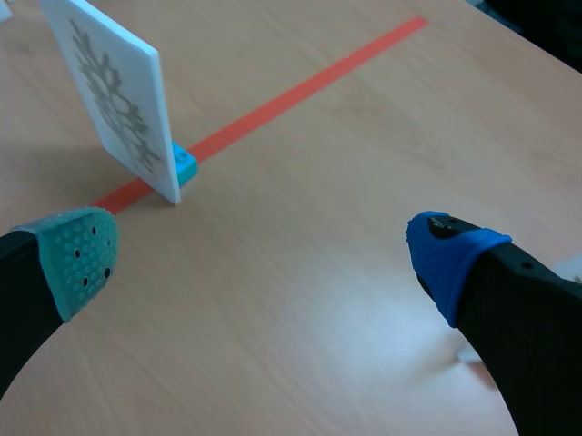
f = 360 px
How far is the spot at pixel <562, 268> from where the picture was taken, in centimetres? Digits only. 28.7
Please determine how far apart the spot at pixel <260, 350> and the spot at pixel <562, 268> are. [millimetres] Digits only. 251
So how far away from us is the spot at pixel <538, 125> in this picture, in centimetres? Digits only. 40.3
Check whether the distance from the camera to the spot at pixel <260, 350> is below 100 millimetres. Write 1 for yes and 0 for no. 0
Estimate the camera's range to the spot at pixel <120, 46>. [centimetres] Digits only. 18.4
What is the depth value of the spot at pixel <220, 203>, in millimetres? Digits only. 310
